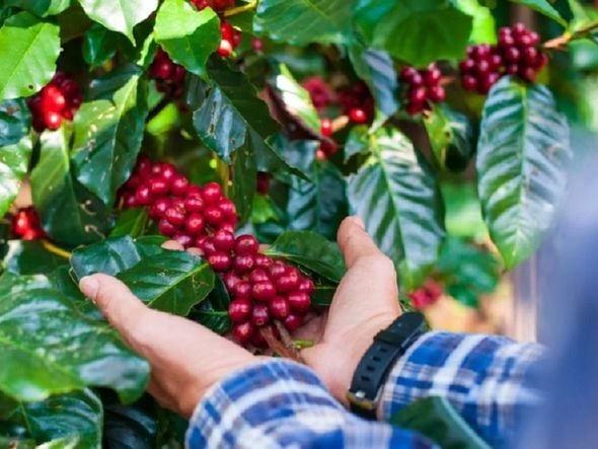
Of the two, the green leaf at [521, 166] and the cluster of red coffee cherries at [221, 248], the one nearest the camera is the cluster of red coffee cherries.
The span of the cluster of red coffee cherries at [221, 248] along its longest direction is 6 inches.
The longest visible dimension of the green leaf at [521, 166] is 5 inches.
